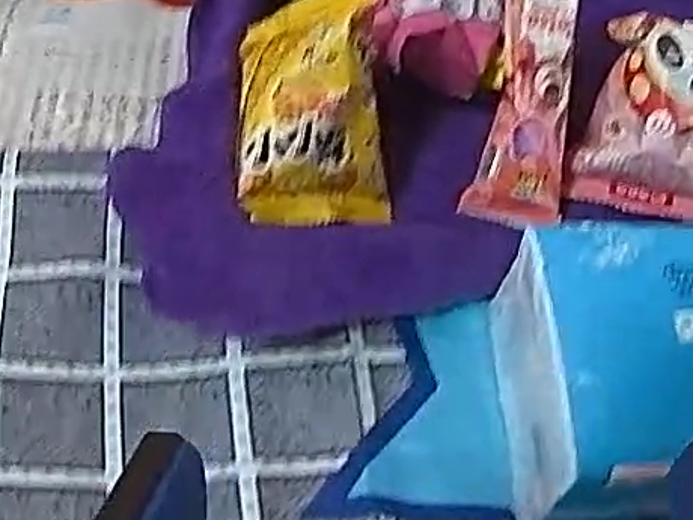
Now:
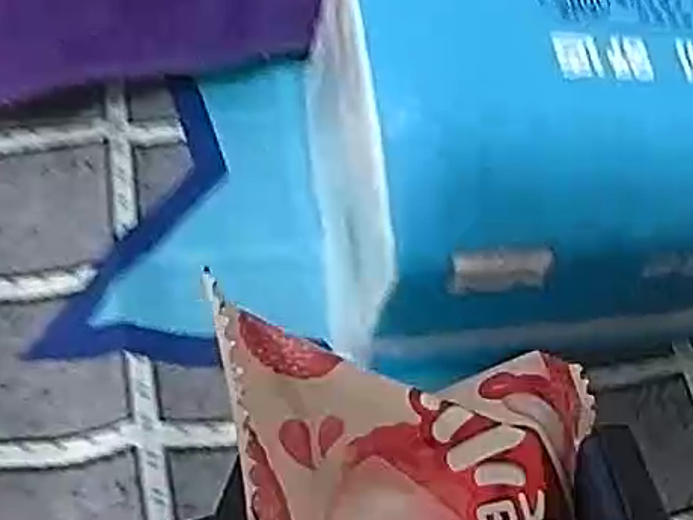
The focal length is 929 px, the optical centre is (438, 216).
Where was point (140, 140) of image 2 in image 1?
[375, 360]
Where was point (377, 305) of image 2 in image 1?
[559, 493]
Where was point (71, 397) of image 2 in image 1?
out of view
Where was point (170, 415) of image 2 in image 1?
out of view
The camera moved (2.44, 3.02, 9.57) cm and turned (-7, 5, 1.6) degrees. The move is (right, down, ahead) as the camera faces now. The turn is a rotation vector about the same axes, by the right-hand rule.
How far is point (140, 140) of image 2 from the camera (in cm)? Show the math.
In image 1: (375, 360)
Lens distortion: too large to triangulate
Depth ≈ 21.8 cm
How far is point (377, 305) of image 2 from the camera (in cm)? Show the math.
In image 1: (559, 493)
Lens distortion: too large to triangulate
Depth ≈ 16.7 cm
